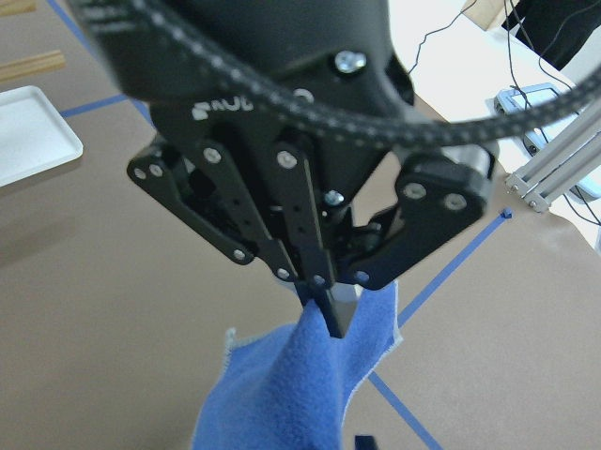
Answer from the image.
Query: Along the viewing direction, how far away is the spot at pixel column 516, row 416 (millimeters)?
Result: 435 mm
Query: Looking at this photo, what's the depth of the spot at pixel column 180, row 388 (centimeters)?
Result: 35.8 cm
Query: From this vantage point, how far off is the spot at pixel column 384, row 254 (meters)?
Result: 0.139 m
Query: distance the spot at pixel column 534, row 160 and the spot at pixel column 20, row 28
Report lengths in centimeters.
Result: 67.9 cm
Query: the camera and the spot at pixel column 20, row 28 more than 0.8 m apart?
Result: no
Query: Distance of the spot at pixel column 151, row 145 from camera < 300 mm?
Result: yes
